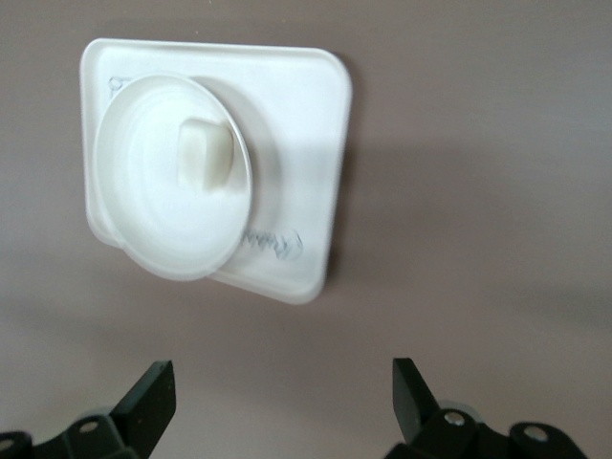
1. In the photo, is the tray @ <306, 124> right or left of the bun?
right
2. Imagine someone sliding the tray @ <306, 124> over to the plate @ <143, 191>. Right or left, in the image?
left
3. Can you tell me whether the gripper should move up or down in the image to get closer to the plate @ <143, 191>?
up
